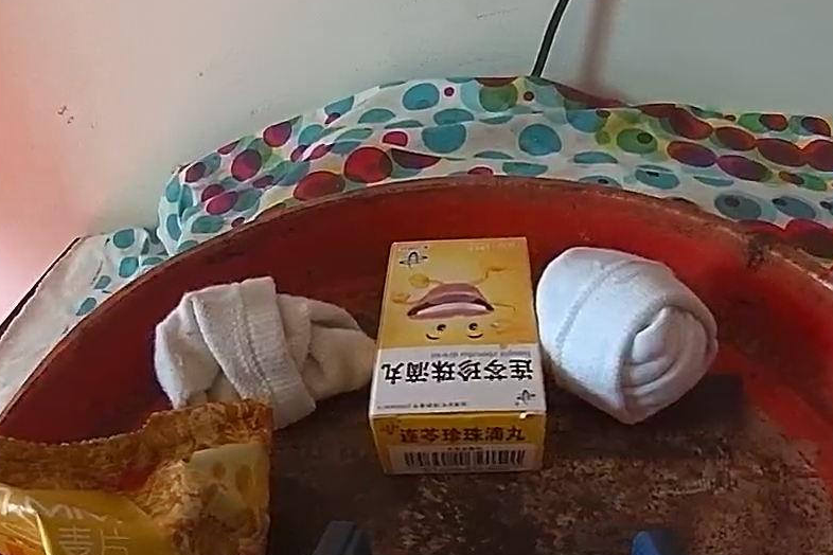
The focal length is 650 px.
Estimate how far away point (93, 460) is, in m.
0.149
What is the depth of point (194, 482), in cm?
14.4
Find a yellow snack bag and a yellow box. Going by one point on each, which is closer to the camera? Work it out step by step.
Yellow snack bag: pixel (107, 540), depth ≈ 11.3 cm
Yellow box: pixel (458, 360), depth ≈ 19.7 cm
Compare the depths: 11.3 < 19.7
Closer: yellow snack bag
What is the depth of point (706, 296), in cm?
24.5
